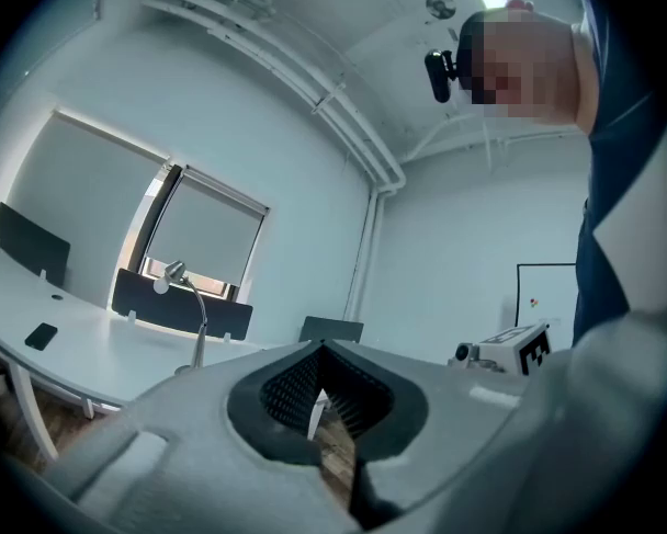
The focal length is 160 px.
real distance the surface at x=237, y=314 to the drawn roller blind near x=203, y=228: 2.2ft
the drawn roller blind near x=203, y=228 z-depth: 3.2ft
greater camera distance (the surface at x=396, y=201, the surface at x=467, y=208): the surface at x=396, y=201
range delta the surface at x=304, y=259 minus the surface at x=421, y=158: -2.3ft
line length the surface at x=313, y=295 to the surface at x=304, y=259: 1.1ft
